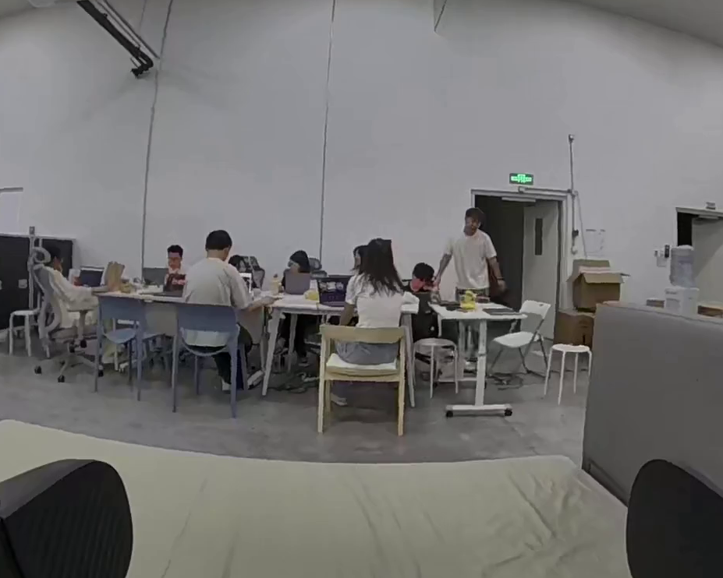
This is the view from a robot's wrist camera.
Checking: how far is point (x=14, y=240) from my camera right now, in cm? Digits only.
435.6

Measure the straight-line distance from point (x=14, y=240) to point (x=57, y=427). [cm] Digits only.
336.9

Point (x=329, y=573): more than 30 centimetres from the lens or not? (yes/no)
yes

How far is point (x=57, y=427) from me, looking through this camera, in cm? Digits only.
235.5

